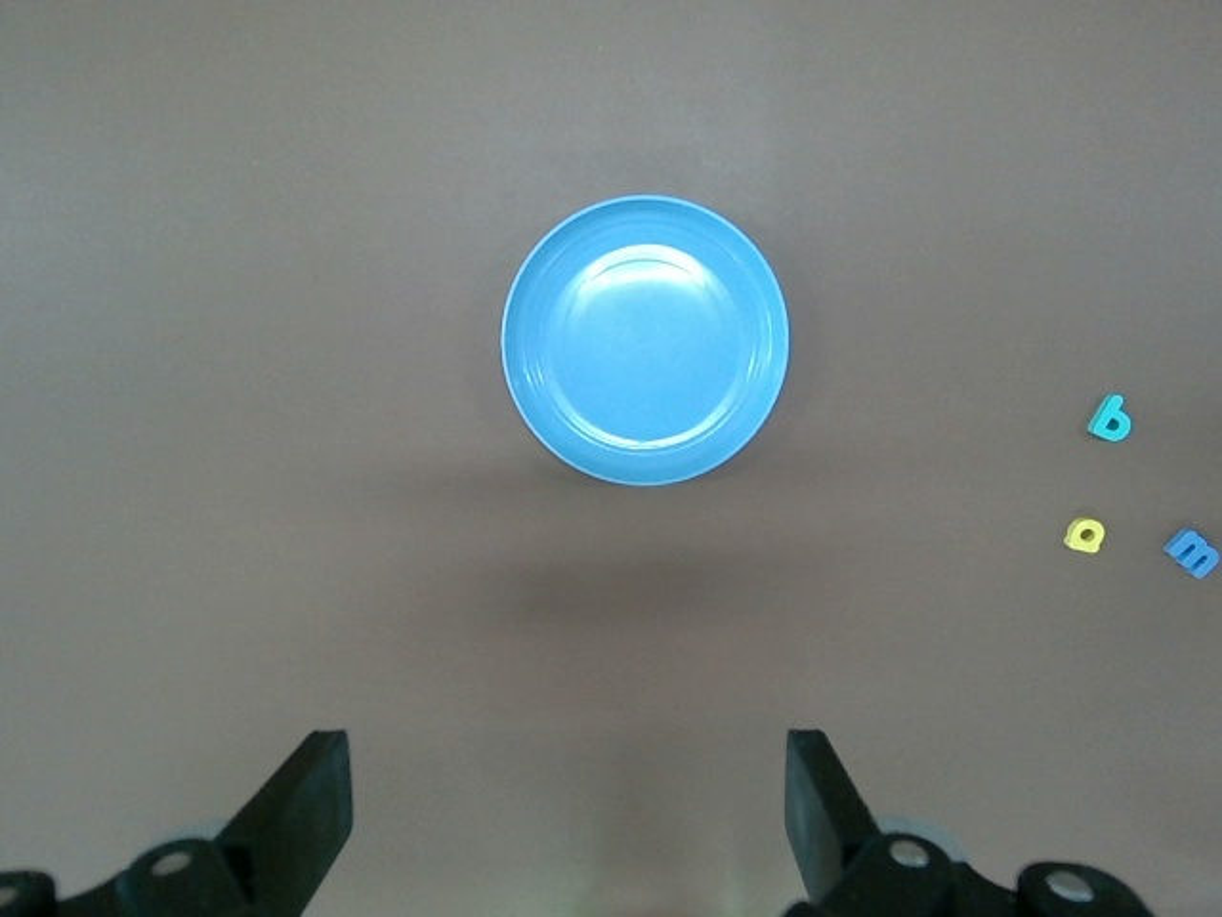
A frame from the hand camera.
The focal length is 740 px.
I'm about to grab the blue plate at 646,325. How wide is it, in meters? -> 0.196 m
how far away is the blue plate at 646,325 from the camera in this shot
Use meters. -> 0.524 m
